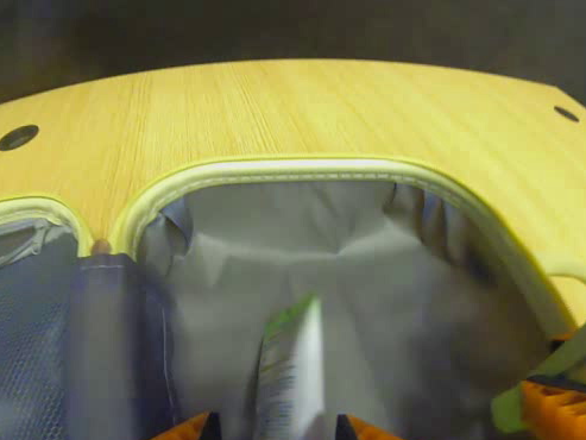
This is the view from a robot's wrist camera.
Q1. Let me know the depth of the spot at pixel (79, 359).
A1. Roughly 134 mm from the viewpoint.

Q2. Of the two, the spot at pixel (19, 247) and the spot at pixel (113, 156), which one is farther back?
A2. The spot at pixel (113, 156), it's more distant.

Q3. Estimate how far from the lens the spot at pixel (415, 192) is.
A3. It's about 234 mm away.

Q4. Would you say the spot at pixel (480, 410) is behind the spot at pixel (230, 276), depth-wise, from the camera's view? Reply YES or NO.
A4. NO.

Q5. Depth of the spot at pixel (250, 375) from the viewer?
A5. It's roughly 194 mm from the lens.

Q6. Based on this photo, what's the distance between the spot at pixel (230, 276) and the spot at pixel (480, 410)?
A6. About 188 mm, straight-line.

